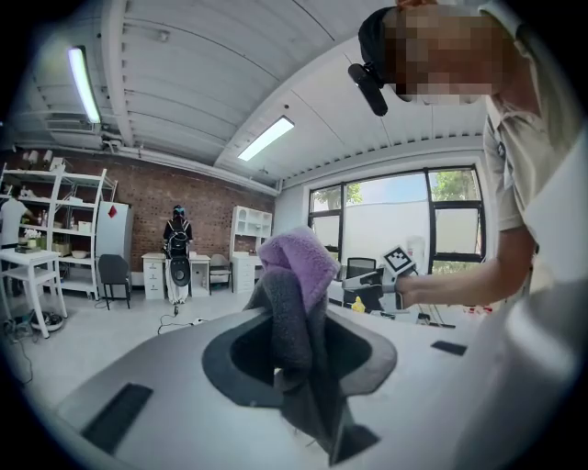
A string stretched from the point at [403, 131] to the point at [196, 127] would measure 333 centimetres.
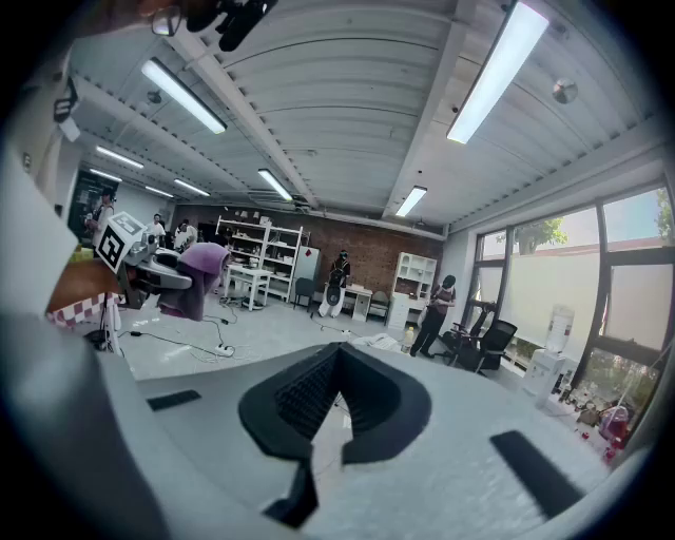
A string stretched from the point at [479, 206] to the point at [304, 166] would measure 345 centimetres.
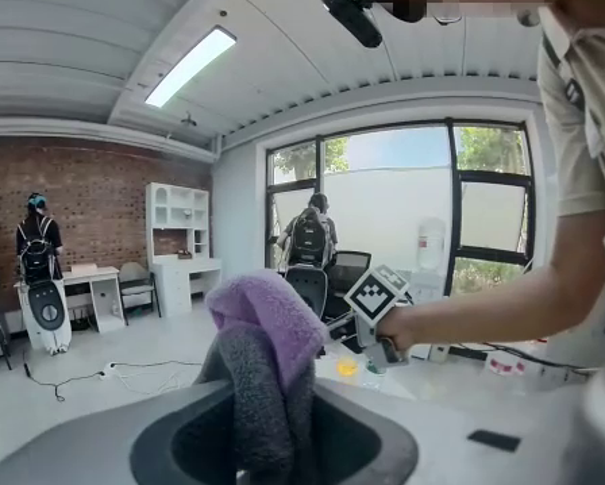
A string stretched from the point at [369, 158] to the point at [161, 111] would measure 289 centimetres.
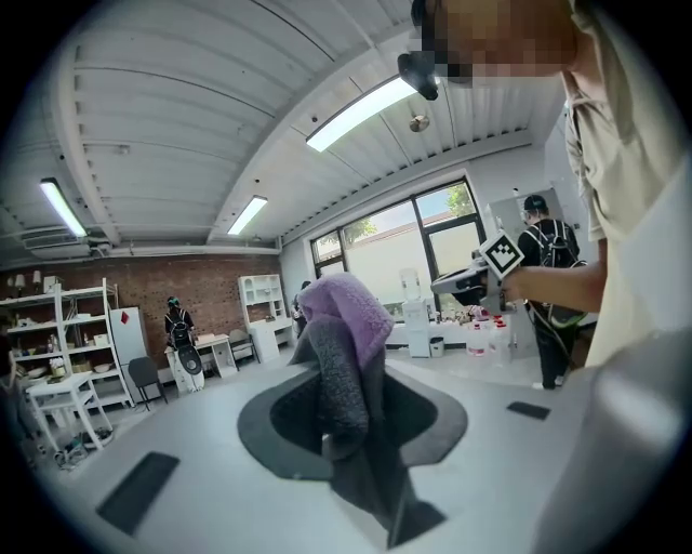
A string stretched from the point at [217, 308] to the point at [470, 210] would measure 522 centimetres.
